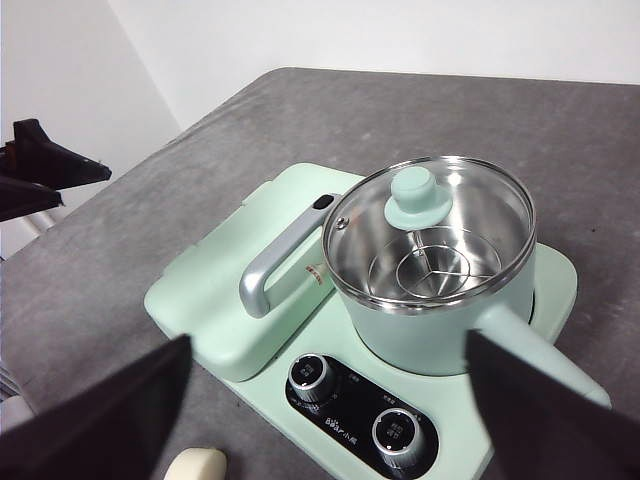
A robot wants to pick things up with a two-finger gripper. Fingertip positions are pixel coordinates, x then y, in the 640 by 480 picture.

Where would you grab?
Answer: [[298, 352], [337, 411]]

